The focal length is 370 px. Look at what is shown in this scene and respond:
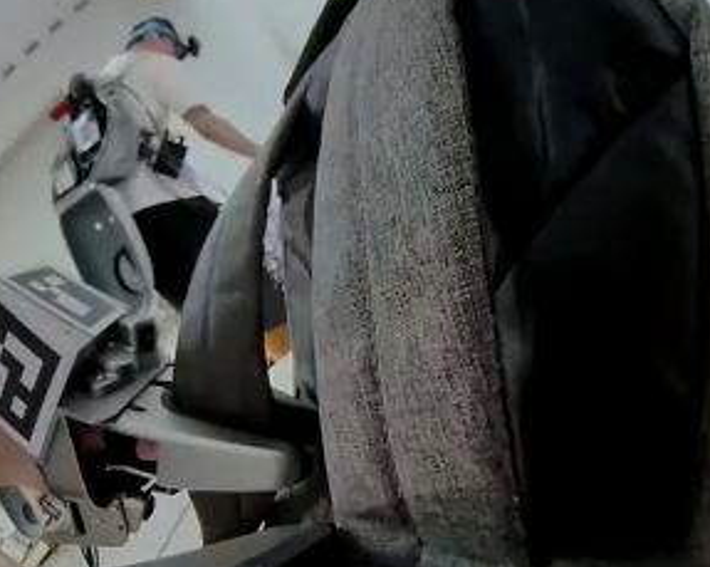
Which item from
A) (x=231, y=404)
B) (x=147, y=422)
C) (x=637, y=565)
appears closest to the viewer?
(x=637, y=565)

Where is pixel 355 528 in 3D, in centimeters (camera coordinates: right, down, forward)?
(-0.2, 6.5, 8.7)

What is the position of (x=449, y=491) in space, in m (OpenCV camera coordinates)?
(0.019, 0.044, 0.070)

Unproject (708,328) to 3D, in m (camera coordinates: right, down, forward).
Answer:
(0.066, 0.006, 0.051)

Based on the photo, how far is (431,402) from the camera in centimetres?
7.4

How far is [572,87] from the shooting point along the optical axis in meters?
0.068

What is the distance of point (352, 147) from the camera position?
0.102 meters

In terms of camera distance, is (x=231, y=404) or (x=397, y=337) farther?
(x=231, y=404)

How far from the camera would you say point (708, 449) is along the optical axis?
1.91 inches

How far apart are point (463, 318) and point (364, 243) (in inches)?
1.35

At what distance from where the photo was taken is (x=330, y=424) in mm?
98

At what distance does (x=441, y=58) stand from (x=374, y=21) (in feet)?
0.129

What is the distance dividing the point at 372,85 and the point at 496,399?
0.085 m

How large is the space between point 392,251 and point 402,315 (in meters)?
0.015

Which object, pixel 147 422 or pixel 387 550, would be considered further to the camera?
pixel 147 422

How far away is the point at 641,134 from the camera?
2.77 inches

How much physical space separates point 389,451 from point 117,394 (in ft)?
0.533

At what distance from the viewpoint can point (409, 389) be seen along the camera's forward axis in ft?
0.259

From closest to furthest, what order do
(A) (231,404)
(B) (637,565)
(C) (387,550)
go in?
1. (B) (637,565)
2. (C) (387,550)
3. (A) (231,404)

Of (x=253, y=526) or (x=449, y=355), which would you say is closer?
(x=449, y=355)

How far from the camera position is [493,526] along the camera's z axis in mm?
63

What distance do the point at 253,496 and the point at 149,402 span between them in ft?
0.252

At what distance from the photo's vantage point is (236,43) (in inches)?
75.44
